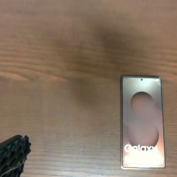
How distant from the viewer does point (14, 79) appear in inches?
12.18

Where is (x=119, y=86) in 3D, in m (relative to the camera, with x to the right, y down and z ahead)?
(0.059, -0.004, 0.303)

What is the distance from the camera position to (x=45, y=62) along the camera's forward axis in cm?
31.6

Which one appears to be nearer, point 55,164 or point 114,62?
point 55,164

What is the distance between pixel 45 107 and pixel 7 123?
0.069 meters

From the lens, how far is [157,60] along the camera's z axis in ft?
1.027

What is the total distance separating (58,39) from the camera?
1.071 ft

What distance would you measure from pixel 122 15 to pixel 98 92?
176 millimetres

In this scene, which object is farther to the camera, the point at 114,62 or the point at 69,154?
the point at 114,62

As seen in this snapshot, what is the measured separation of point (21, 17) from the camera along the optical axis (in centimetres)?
33.9

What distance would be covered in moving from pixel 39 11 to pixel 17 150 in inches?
12.66

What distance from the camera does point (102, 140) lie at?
11.10 inches

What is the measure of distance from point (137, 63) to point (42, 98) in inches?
7.61

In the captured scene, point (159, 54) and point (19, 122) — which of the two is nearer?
point (19, 122)

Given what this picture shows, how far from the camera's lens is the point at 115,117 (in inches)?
11.44

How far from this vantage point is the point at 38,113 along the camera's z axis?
0.295 metres

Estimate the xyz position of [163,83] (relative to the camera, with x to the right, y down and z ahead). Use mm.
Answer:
(147, -10, 303)

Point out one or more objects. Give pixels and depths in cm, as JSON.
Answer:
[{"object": "phone", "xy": [142, 120], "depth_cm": 27.8}]
